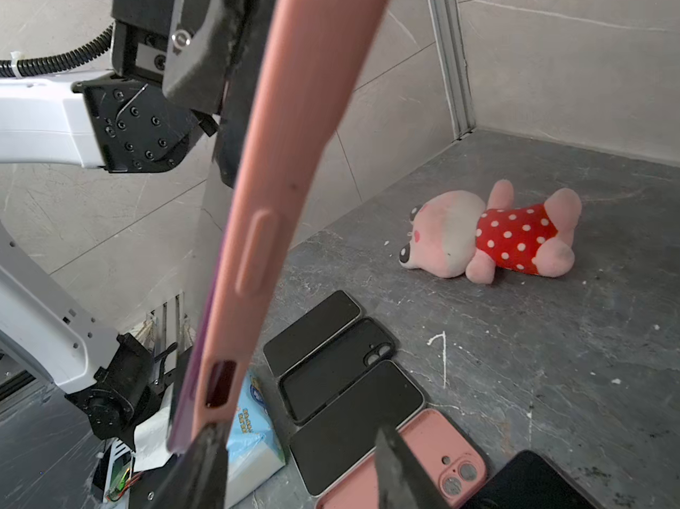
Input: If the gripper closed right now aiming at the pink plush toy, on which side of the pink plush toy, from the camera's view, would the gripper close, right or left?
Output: left
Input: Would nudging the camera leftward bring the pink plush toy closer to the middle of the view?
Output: no
